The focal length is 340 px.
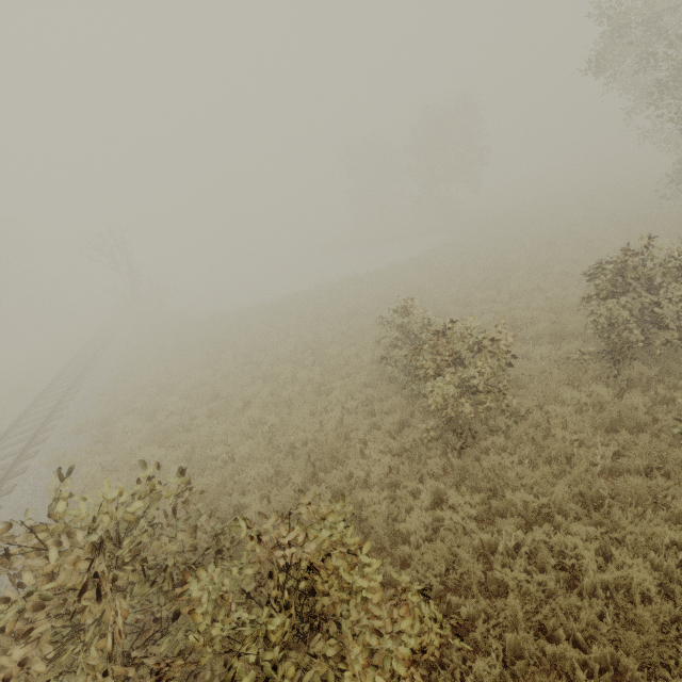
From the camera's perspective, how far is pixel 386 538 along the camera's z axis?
5.59m

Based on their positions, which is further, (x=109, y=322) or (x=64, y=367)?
(x=109, y=322)

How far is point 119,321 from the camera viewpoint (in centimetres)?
3331

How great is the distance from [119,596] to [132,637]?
4.02 meters

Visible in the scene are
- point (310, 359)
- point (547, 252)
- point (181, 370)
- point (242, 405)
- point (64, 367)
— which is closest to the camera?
point (242, 405)

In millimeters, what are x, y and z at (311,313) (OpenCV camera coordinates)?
(-1640, -1520, 19078)

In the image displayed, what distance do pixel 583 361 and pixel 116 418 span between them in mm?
15807

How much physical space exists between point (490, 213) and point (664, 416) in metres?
33.5

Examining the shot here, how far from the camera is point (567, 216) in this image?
80.8 ft

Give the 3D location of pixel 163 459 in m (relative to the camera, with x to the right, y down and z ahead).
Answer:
(-4.82, 3.23, 9.26)

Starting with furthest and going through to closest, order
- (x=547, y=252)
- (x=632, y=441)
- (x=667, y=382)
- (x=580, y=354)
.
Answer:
(x=547, y=252), (x=580, y=354), (x=667, y=382), (x=632, y=441)

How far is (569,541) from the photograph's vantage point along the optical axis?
4.91 meters

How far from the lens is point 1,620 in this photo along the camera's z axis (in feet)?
8.72

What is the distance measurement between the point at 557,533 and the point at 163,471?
925 cm

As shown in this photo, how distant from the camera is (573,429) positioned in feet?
22.8

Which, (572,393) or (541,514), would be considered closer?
(541,514)

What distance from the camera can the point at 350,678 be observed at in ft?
9.11

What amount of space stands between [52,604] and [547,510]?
6660mm

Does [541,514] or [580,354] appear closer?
[541,514]

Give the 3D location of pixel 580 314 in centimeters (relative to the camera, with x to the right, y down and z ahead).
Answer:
(814, -89, 1160)
